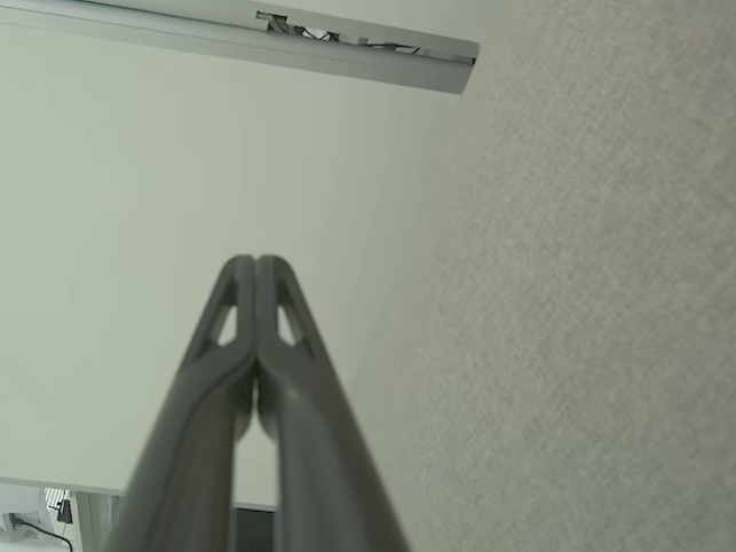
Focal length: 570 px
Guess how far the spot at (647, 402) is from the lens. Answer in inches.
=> 7.8 inches
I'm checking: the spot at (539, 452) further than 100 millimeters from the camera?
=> Yes
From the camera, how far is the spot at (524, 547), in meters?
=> 0.251 meters
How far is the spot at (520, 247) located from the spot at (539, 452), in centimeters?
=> 9.1 centimeters
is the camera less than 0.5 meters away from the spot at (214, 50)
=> No
